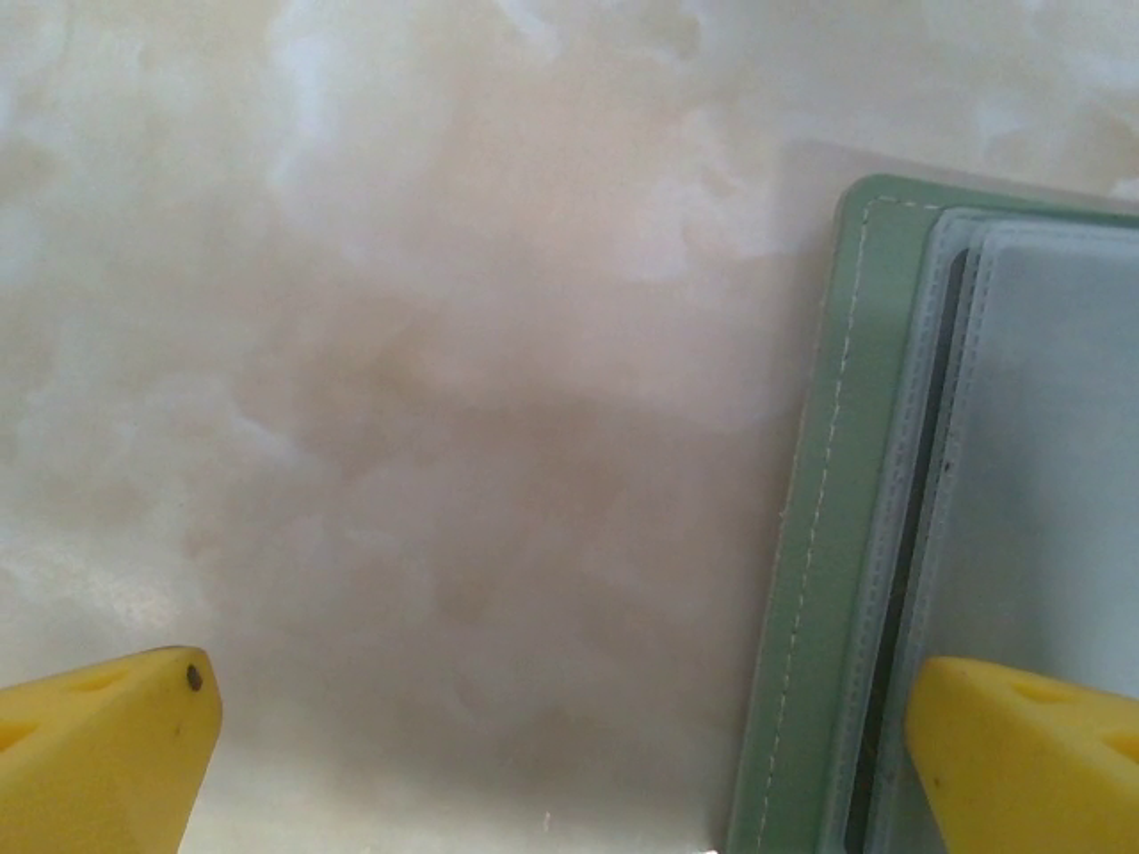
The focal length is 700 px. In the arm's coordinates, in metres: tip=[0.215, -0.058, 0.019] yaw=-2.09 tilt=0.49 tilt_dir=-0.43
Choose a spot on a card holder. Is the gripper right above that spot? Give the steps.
Card holder: at (837, 534)
Spot straight below the gripper: (567, 663)
Offset right in the picture ≈ 0.039 m
Offset up in the picture ≈ 0.021 m
Picture right, in the arm's axes = (cos(yaw), sin(yaw)) = (cos(-2.09), sin(-2.09)) = (-0.496, -0.868)
Picture up, in the arm's axes = (-sin(yaw), cos(yaw)) = (0.868, -0.496)
Move = offset right * picture right + offset up * picture up = 0.039 * (-0.496, -0.868) + 0.021 * (0.868, -0.496) = (-0.001, -0.044) m
Goal = tip + move = (0.215, -0.058) + (-0.001, -0.044) = (0.214, -0.102) m
Distance to move = sqrt((-0.001)^2 + (-0.044)^2) = 0.044 m
Lined up (within 0.02 m)? 0.044 >= 0.02, so no
